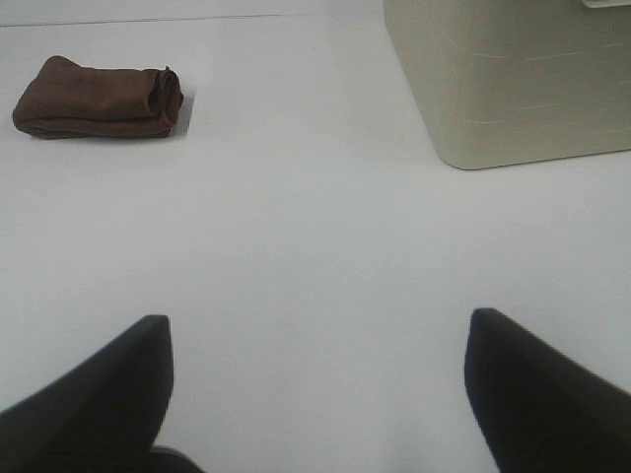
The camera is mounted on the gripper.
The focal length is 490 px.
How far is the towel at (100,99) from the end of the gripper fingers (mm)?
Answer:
About 446 mm from the towel at (100,99).
